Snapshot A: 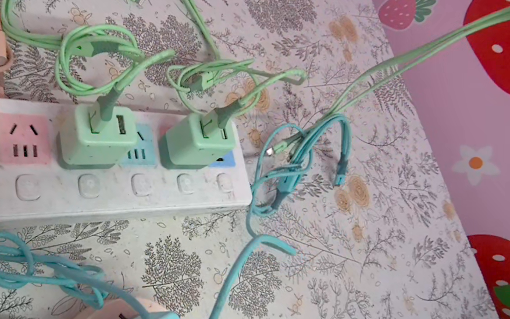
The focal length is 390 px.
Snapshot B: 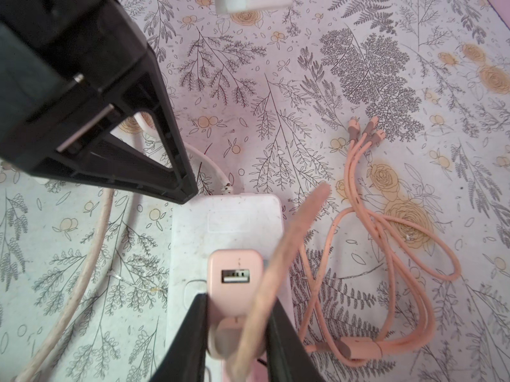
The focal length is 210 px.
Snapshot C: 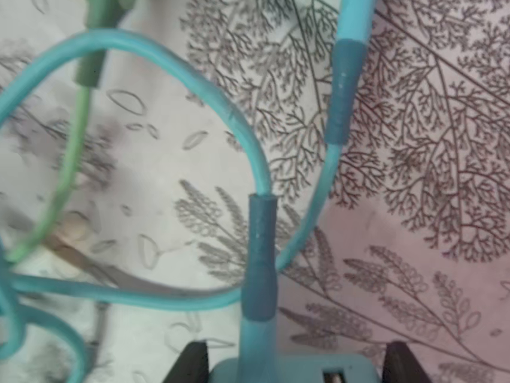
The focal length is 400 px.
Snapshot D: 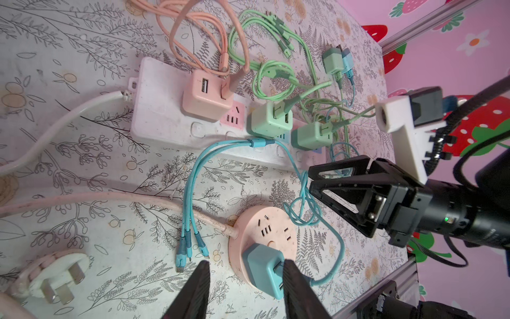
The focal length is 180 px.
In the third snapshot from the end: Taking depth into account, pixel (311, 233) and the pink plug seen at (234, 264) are 106 millimeters apart.
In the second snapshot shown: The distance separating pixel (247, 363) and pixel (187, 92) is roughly 215 millimeters.
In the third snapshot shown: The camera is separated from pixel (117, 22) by 97 millimeters.
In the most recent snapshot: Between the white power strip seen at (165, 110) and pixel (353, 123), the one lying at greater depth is pixel (353, 123).
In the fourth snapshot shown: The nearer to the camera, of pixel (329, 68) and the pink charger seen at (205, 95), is the pink charger seen at (205, 95).
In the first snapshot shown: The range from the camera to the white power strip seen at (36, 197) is 223 millimeters.
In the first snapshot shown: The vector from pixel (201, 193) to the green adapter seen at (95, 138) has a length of 120 millimeters.
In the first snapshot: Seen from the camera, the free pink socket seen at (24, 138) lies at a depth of 229 millimeters.
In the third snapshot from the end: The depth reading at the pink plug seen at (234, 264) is 96 millimeters.
